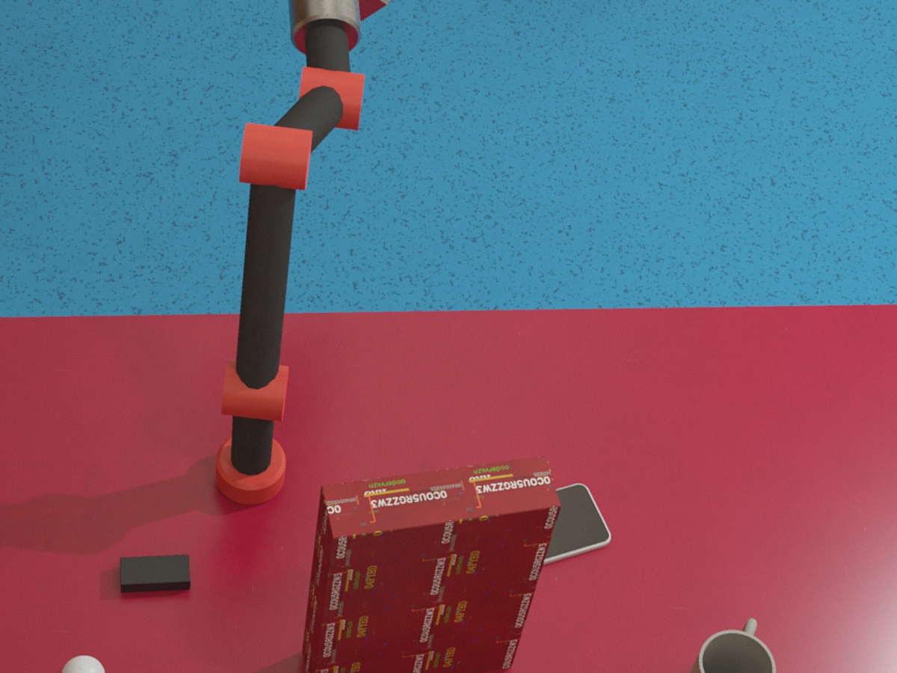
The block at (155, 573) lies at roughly 1.88 meters from the camera.
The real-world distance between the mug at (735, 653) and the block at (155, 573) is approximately 0.56 meters.
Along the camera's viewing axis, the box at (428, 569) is 1.68 meters out.
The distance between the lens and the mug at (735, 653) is 1.85 meters.
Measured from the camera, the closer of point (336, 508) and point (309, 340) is point (336, 508).
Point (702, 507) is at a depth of 2.01 meters.
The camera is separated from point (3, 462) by 1.95 meters.
